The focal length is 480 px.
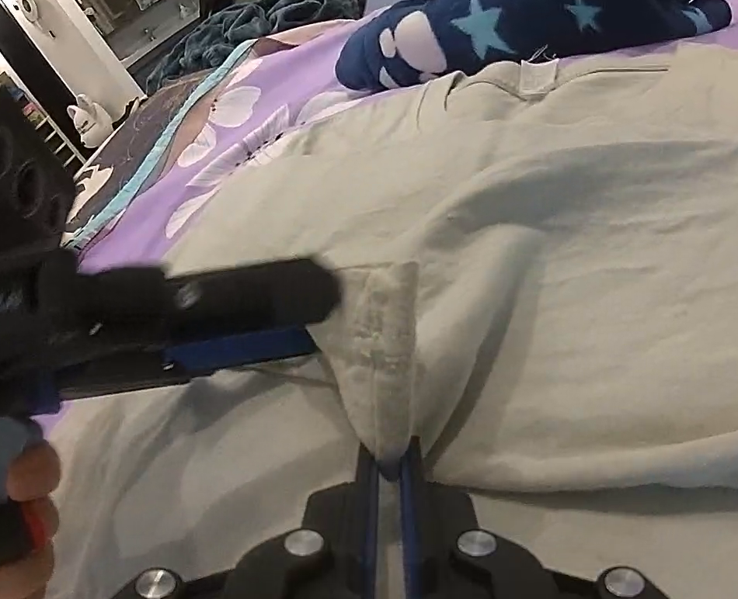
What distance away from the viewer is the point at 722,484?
0.258 ft

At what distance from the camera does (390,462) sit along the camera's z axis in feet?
0.373

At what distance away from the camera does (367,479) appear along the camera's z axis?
103mm

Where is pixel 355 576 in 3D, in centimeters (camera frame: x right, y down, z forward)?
(-0.3, 4.8, 7.2)

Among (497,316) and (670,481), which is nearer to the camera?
(670,481)

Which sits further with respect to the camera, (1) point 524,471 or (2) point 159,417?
(2) point 159,417

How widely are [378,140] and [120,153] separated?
728mm

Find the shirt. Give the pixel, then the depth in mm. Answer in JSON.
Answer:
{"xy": [656, 270], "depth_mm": 125}

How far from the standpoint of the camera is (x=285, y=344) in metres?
0.170

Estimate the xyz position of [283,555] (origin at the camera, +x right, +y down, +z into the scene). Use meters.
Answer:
(-0.015, 0.044, 0.073)

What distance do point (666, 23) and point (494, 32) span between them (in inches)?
5.07

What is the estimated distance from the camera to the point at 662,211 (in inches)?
5.40

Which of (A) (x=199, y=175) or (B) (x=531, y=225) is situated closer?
(B) (x=531, y=225)

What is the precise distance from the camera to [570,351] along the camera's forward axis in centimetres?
12.4

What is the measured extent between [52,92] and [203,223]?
4.005m

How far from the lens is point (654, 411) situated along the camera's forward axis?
0.099 m

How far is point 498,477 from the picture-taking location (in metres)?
0.109

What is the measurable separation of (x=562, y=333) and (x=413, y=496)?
0.218 feet
